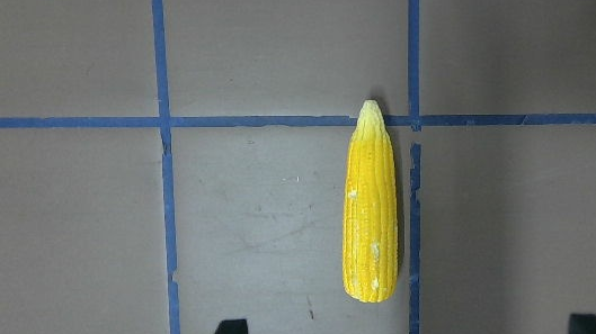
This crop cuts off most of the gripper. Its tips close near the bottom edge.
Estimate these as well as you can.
<question>how far forward along the gripper's axis is the corn at (368,207) relative to the finger tips
A. 55.9 cm
B. 29.1 cm</question>
<answer>B.</answer>
<question>How far do I shift left or right to line up with the corn at (368,207)?</question>
<answer>1.0 cm left</answer>
